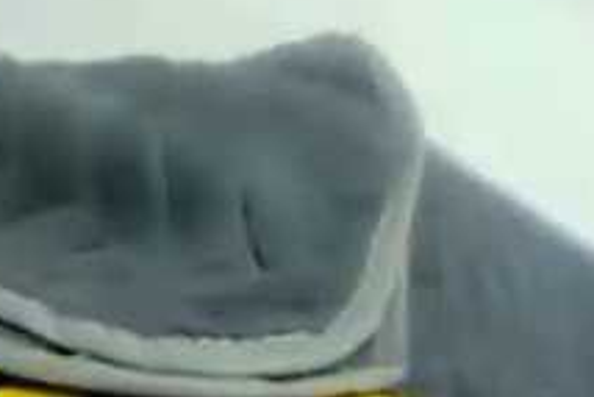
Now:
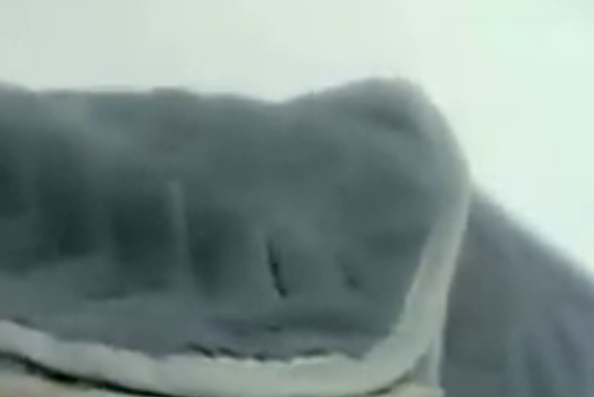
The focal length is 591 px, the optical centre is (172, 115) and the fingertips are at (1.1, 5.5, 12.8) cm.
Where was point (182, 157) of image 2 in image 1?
[159, 120]
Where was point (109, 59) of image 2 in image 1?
[95, 38]
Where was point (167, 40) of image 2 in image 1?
[151, 21]
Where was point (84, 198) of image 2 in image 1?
[71, 160]
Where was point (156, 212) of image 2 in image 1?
[136, 171]
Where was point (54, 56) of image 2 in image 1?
[43, 36]
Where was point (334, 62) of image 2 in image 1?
[300, 29]
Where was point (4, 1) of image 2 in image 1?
out of view
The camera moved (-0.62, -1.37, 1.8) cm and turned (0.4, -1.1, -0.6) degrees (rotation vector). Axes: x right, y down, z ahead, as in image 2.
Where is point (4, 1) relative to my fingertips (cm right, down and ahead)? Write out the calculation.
Same point in image 1: out of view, so can't triangulate
Depth by eye ≈ 32.2 cm
Right of the camera ≈ -9.6 cm
Down from the camera ≈ -6.5 cm
From the fingertips = (right, down, depth) − fingertips = (-9.6, -6.5, 32.2) − (1.1, 5.5, 12.8) = (-10.7, -12.0, 19.4) cm
Would closing now pinch that exact spot? no
